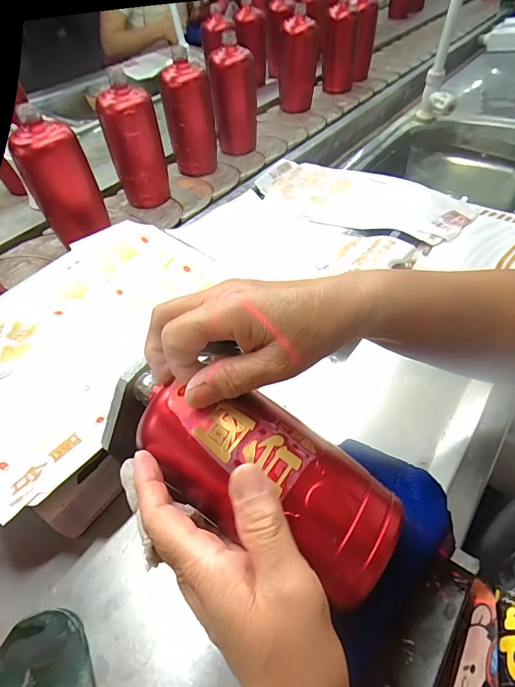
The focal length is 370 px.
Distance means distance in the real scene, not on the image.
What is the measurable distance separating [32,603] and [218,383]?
0.837 ft

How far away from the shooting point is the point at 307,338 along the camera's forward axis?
0.670ft

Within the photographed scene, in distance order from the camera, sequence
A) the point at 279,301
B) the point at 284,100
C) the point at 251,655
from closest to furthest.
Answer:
the point at 251,655 < the point at 279,301 < the point at 284,100

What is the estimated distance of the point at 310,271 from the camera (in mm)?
519

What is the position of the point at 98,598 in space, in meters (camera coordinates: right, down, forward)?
(-0.124, 0.199, 0.292)

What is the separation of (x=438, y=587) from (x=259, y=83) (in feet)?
3.778

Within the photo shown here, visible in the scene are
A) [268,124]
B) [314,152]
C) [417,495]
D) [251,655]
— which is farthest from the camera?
[268,124]

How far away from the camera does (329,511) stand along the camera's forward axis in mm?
209

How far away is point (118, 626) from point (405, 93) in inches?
49.58

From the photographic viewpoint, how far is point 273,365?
0.206 metres

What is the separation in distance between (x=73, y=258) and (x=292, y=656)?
48.2 centimetres

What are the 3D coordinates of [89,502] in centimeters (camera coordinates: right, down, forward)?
(-13.8, 13.2, 30.9)

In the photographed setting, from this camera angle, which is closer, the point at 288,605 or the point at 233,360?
the point at 288,605

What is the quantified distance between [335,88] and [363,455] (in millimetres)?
1143

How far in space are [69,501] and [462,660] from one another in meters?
0.305

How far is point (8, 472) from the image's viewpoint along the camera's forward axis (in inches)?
12.30

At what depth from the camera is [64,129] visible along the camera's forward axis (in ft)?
1.568

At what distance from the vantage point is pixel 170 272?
471 millimetres

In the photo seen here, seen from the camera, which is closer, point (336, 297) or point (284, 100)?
point (336, 297)

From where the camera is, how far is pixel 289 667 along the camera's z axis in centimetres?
15.0

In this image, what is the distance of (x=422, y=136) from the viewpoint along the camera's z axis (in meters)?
0.885

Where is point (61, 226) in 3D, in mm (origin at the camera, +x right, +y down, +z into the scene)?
(-284, -169, 542)

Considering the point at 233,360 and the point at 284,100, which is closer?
the point at 233,360
